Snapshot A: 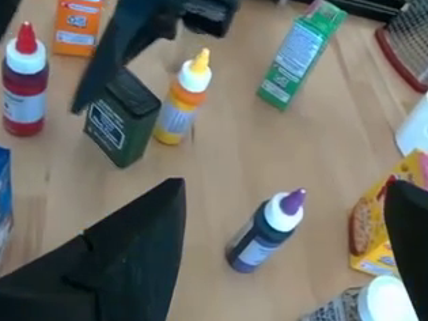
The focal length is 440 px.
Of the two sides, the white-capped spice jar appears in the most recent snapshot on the right.
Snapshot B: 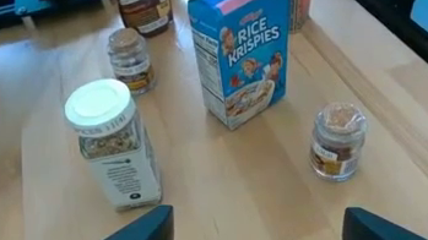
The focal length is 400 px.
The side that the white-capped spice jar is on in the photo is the left.
